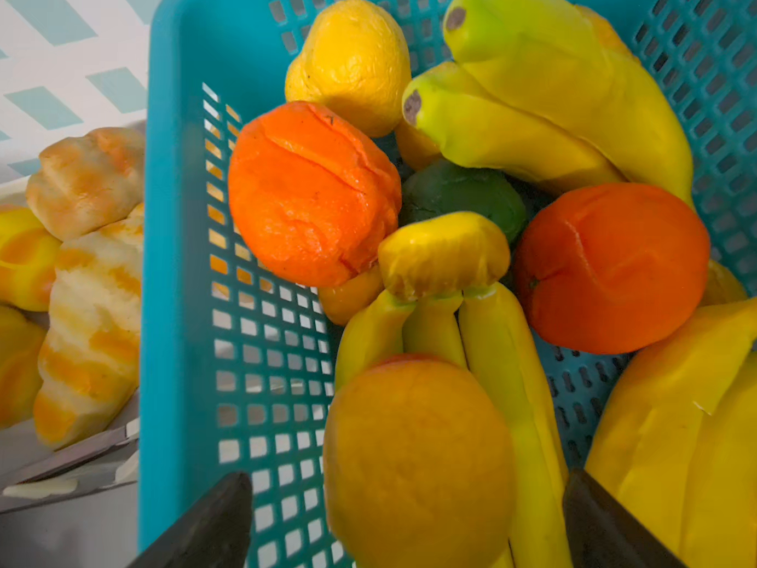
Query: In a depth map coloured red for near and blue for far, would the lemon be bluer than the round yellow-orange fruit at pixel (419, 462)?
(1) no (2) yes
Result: 2
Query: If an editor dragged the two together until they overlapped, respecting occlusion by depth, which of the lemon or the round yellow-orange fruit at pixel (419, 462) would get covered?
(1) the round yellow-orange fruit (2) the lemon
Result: 2
